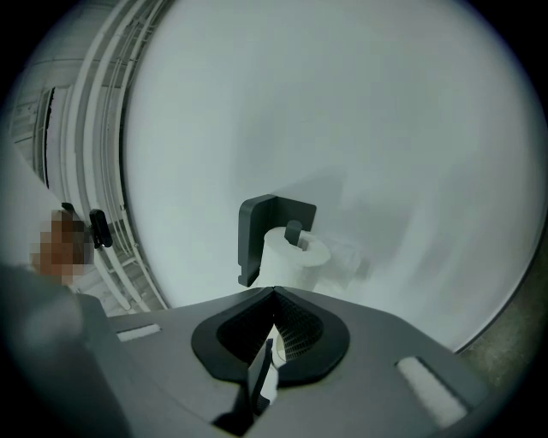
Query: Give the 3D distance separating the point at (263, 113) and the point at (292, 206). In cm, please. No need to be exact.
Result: 17
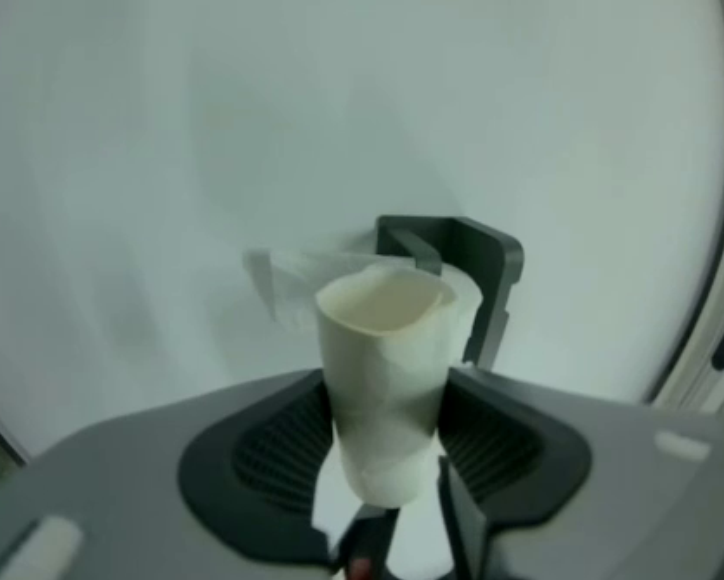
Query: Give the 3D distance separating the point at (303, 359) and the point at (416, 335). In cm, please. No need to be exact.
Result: 25
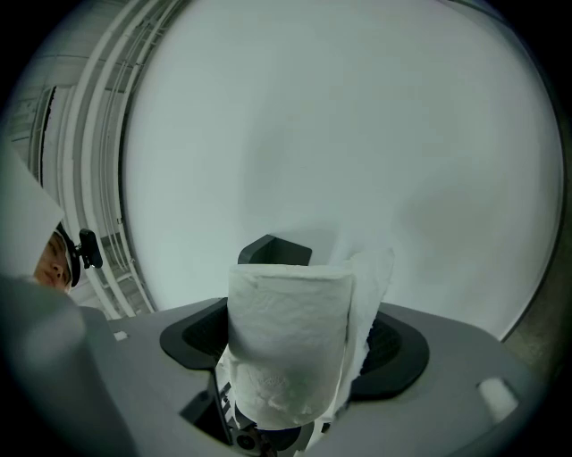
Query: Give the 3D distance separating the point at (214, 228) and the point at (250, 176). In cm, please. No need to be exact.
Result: 14
